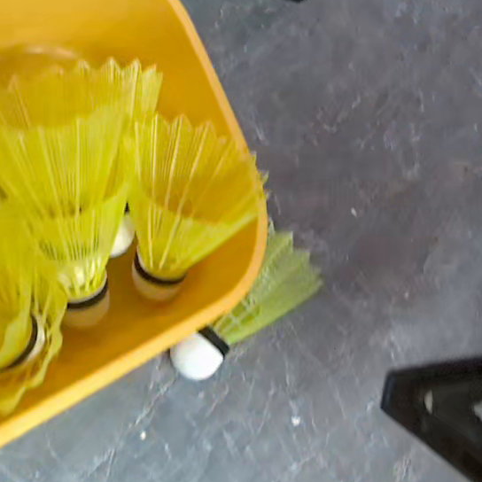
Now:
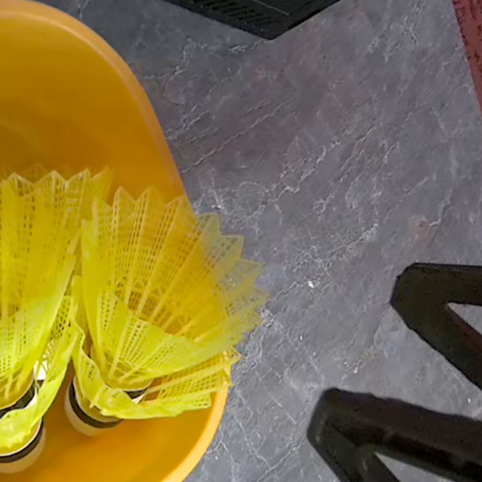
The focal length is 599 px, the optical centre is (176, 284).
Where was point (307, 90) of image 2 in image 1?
[338, 46]
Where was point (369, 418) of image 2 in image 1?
moved
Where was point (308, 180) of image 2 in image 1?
[345, 121]
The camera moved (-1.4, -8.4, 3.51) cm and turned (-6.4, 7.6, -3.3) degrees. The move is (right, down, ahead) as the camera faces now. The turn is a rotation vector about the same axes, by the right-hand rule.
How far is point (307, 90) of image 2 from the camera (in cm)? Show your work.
In image 1: (338, 46)
Lens distortion: small, but non-square pixels can throw off triangulation
Estimated depth ≈ 38.0 cm
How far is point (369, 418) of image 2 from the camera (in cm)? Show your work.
In image 1: it moved, so can't triangulate
Estimated depth ≈ 13.2 cm
